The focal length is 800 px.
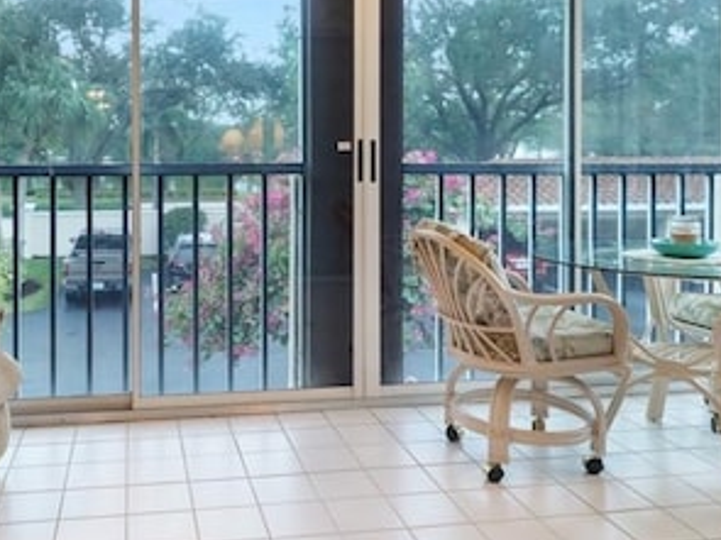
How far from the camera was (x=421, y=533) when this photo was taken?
2.45m

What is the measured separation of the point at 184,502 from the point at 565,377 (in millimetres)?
1321

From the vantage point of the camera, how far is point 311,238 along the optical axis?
11.6 ft

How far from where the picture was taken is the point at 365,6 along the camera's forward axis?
3.33 metres

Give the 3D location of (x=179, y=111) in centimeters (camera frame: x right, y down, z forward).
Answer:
(-76, -67, 326)

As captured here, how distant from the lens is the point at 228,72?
329 centimetres

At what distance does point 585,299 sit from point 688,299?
2.90ft

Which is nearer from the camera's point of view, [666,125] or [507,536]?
[507,536]

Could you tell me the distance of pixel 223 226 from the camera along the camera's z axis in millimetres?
3510

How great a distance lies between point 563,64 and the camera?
12.1ft

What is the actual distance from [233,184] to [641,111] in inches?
75.9

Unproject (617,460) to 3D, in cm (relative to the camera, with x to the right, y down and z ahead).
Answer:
(90, 66, 307)

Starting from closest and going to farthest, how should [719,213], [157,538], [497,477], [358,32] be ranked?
[157,538], [497,477], [358,32], [719,213]

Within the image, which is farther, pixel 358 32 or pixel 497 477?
pixel 358 32

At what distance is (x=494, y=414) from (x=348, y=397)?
36.2 inches

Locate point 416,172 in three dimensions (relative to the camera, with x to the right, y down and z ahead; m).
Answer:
(0.24, -0.44, 3.60)

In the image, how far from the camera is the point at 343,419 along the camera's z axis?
343cm

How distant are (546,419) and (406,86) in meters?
1.48

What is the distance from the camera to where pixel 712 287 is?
386 centimetres

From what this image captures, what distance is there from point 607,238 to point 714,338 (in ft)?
4.31

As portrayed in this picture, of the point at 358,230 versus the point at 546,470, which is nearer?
the point at 546,470

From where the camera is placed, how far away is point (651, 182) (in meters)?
3.96

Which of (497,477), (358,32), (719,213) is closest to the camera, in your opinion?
(497,477)
